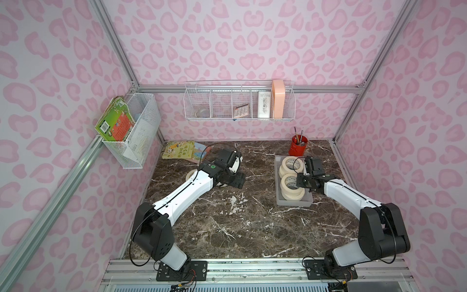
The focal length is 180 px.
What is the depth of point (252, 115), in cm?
91.7
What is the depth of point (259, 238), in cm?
83.7
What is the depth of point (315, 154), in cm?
115.6
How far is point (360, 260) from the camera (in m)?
0.535
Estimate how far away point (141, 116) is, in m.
0.803
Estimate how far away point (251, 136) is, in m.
1.261
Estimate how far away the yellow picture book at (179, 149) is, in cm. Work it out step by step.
Edges: (164, 149), (194, 149)
Actual span ≈ 20.2 cm
Apparent span = 194 - 164 = 30 px
Depth = focal length * actual span / apparent span = 180 * 20.2 / 30 = 121.2 cm
